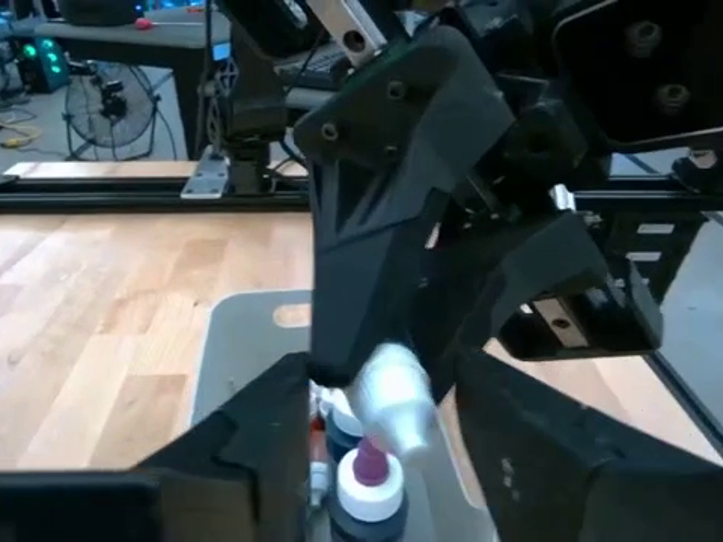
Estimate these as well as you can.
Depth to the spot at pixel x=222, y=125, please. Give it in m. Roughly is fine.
0.57
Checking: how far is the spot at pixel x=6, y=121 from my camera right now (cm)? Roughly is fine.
334
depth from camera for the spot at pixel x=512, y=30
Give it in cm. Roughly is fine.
14
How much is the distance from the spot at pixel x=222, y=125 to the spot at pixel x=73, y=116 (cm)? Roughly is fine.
290
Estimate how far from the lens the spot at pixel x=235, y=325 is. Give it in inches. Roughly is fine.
13
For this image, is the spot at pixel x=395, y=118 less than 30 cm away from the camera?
Yes
